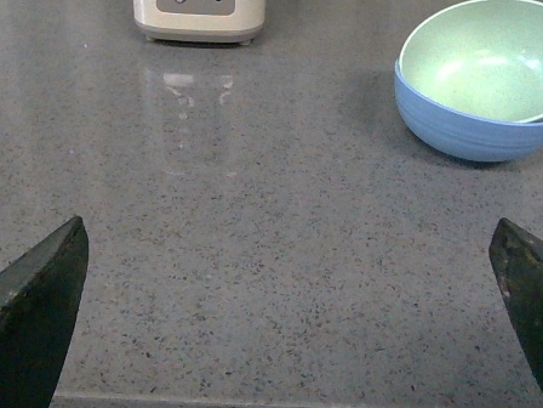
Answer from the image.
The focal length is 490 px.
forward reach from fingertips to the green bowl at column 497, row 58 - 12.4 inches
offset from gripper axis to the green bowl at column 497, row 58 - 8.5 inches right and 3.3 inches down
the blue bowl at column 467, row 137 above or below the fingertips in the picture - above
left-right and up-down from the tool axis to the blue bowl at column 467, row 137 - 6.2 inches right and 4.3 inches down
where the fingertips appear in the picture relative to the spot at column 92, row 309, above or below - above
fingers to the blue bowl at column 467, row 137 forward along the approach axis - 8.8 inches
